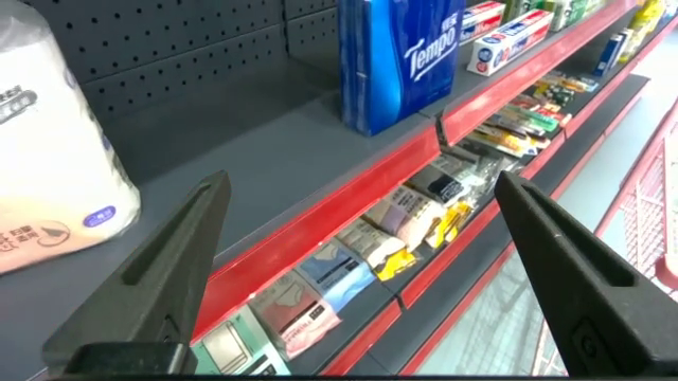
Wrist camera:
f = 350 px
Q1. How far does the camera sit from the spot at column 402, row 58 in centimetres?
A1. about 36.4 cm

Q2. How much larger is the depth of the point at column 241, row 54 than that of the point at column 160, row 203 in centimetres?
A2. about 20.6 cm

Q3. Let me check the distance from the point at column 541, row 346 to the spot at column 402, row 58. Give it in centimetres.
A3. about 119.5 cm

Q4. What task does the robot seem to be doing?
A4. It seems to be stocking or picking goods on store shelves.

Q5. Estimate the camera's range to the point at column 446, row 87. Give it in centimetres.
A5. about 45.6 cm

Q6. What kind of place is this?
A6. A shop aisle with store shelves

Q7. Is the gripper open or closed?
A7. Wide open

